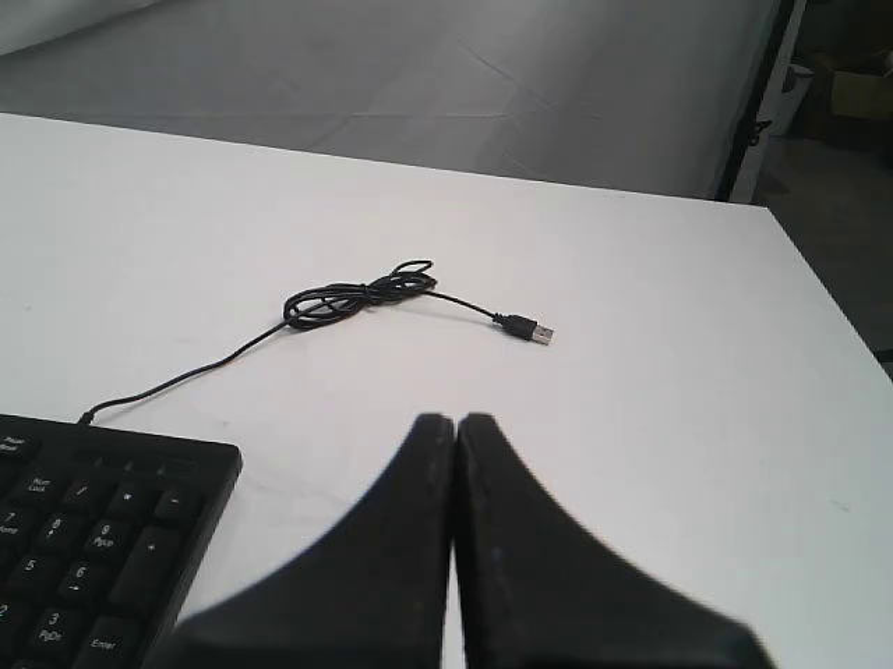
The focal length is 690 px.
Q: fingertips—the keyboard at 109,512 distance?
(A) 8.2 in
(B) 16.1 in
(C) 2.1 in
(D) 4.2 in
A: (A)
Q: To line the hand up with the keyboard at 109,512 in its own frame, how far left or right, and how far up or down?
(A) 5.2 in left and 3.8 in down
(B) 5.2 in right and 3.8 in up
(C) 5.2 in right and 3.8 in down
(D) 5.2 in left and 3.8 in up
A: (A)
